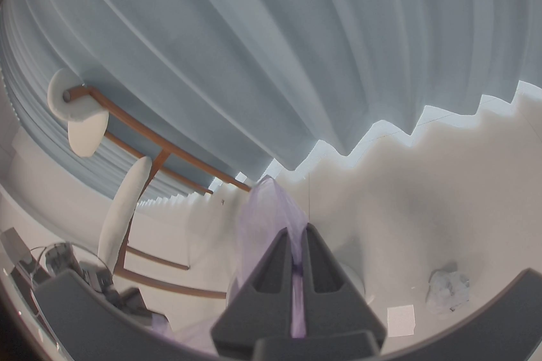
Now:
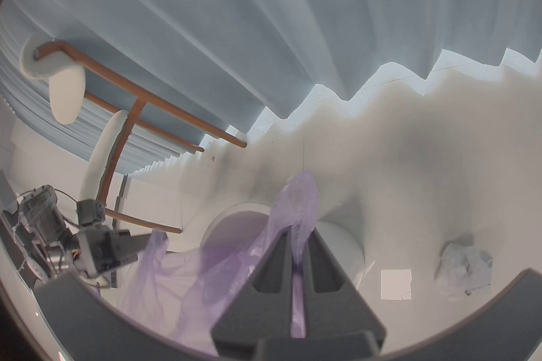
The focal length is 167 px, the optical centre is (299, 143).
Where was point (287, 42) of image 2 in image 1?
[294, 108]
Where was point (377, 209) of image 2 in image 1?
[373, 247]
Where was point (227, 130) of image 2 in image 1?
[236, 177]
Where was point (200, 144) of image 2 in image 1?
[209, 187]
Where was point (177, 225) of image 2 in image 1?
[184, 262]
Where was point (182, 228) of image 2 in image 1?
[189, 265]
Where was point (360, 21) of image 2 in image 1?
[354, 92]
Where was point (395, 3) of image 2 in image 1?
[382, 77]
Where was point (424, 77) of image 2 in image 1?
[409, 132]
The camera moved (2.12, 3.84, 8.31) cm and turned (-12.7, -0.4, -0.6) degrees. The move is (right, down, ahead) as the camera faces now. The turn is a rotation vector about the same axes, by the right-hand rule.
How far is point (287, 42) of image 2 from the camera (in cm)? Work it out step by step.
Match in image 1: (294, 108)
Lens distortion: too large to triangulate
Depth ~ 36.9 cm
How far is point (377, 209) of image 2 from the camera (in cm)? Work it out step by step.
Match in image 1: (373, 247)
Lens distortion: too large to triangulate
Depth ~ 32.6 cm
